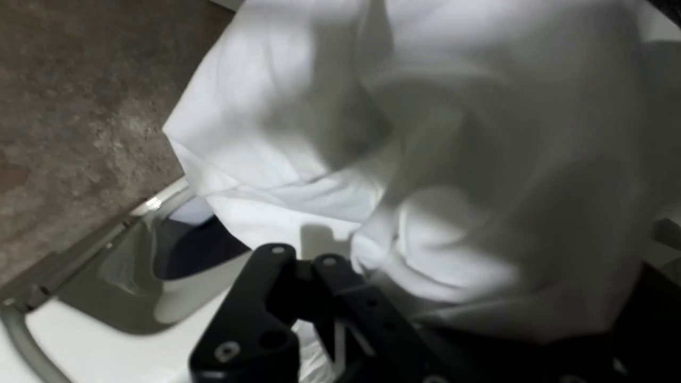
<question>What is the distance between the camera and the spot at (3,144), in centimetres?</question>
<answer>about 95.1cm</answer>
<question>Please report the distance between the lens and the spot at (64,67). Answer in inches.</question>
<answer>about 37.7in</answer>
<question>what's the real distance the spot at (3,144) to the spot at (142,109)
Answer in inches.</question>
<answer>about 12.9in</answer>
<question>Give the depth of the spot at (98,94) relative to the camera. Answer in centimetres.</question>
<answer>about 98.6cm</answer>
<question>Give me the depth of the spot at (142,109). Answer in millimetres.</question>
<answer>about 1017mm</answer>
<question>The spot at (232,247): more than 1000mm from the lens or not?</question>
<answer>no</answer>
